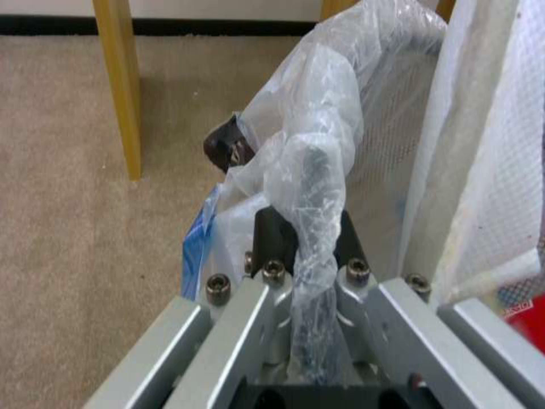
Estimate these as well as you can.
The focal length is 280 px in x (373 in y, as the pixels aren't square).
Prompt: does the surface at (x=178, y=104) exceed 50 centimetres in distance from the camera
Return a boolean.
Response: True

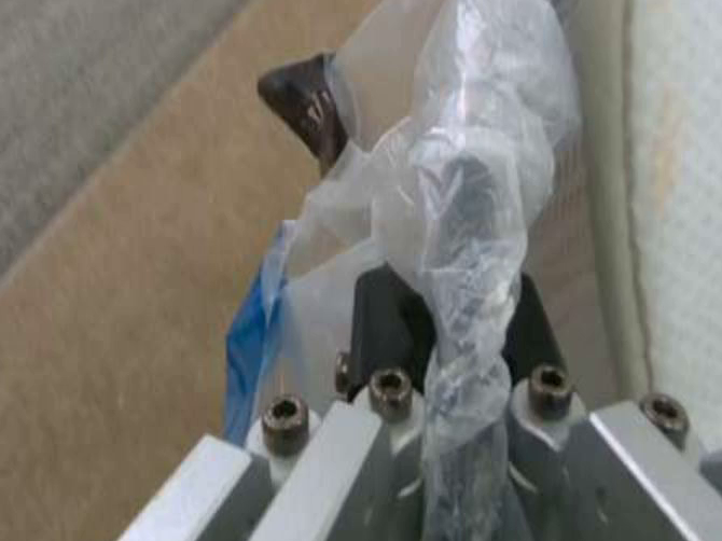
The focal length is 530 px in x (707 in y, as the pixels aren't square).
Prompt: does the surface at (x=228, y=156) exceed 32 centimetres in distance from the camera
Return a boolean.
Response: True

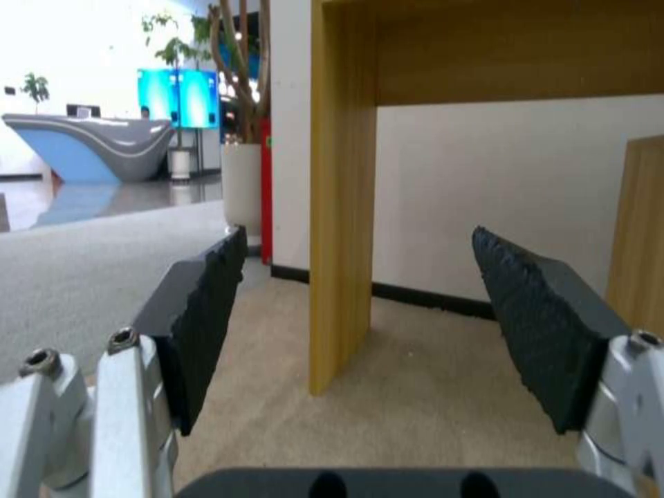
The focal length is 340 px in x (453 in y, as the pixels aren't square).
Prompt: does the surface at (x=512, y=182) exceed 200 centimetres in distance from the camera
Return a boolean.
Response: False

